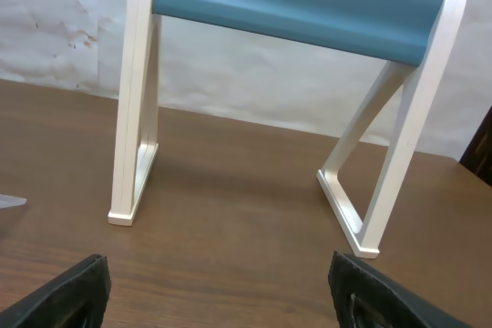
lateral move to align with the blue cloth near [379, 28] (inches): right: 6
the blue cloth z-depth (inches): 11
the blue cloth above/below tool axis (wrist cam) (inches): up: 2
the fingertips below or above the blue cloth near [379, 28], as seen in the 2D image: below
